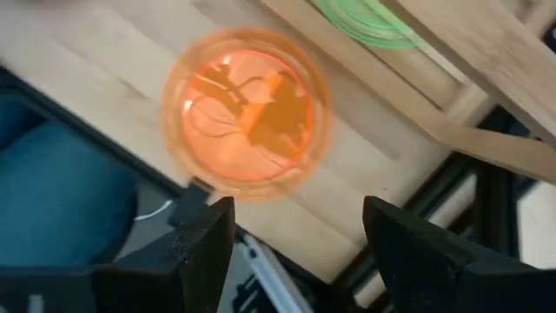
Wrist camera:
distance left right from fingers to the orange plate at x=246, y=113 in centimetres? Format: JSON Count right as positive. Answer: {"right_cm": -3.8}
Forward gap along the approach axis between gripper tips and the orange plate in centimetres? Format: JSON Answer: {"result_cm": 15.1}
